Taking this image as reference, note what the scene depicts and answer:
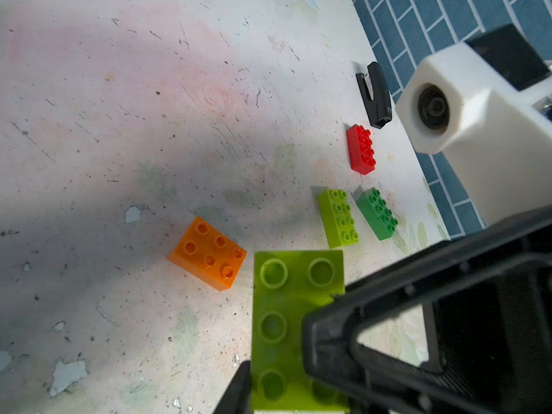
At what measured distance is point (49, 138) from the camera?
18.3 cm

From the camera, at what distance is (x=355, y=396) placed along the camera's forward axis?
0.067 meters

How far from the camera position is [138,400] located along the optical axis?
0.534 ft

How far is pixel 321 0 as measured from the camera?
1.552ft

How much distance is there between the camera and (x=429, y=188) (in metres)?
0.539

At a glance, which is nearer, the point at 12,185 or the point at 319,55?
the point at 12,185

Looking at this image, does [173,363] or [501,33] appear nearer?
[501,33]

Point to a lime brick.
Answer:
[290,321]

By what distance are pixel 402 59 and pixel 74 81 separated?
0.618 m

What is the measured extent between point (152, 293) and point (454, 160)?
0.628ft

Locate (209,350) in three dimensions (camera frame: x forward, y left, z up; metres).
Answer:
(0.193, 0.047, -0.098)

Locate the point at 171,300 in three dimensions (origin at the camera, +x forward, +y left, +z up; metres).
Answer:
(0.190, 0.073, -0.062)

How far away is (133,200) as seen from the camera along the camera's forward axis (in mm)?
198

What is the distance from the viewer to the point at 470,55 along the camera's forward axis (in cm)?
8.3

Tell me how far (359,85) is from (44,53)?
415 mm

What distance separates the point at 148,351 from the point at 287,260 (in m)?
0.139

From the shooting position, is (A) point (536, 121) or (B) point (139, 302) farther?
(B) point (139, 302)

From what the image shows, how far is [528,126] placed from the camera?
0.240 feet
